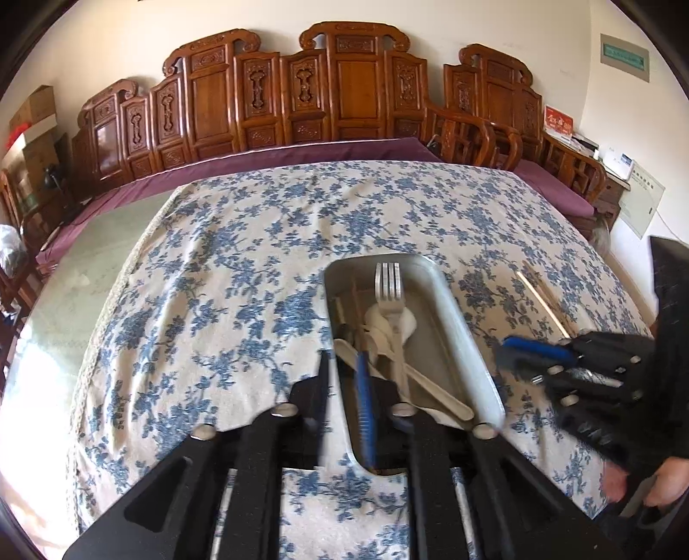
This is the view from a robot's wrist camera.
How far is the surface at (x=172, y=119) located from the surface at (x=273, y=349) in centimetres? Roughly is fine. about 138 cm
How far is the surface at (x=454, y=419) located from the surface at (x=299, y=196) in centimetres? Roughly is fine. about 45 cm
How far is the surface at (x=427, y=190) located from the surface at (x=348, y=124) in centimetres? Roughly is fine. about 82 cm
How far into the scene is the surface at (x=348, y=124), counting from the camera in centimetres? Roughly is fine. about 107 cm
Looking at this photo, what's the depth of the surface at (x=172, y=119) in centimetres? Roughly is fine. about 91 cm
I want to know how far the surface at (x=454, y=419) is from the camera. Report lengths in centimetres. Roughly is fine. about 21 cm
